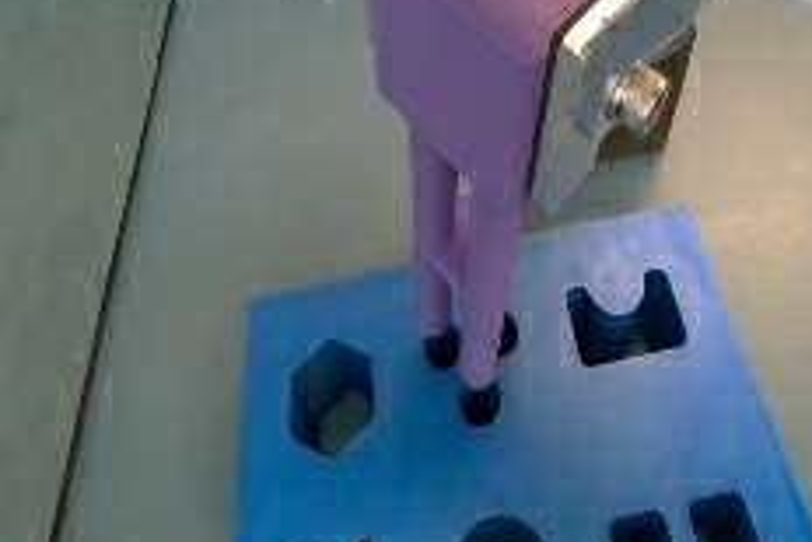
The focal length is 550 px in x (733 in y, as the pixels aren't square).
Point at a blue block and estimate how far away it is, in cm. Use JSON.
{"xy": [666, 463], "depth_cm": 22.6}
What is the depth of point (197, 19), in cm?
47.0
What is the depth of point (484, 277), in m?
0.179
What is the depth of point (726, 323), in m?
0.250
